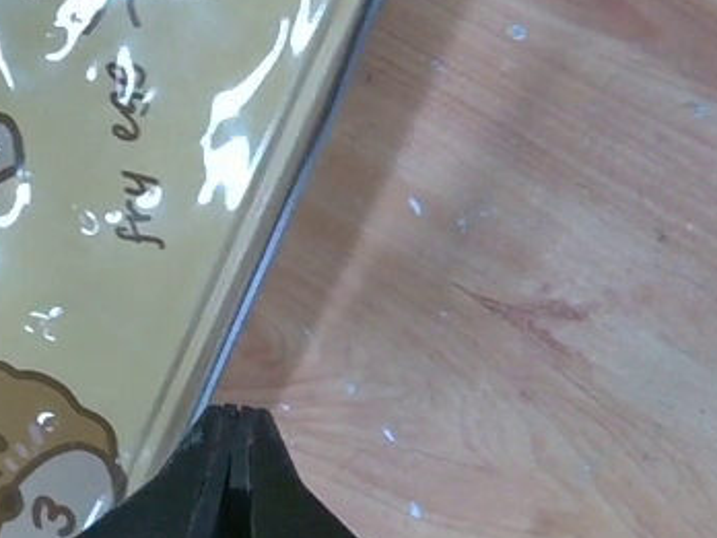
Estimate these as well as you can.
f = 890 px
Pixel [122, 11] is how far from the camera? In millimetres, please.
Approximately 125 mm.
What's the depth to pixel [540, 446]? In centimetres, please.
Approximately 20.7 cm.
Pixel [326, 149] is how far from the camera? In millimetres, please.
Approximately 190 mm.
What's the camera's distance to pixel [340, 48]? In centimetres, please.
Approximately 12.9 cm.
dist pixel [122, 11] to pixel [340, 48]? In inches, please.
Approximately 1.2 in.
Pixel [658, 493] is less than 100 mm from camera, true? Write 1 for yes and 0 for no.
0
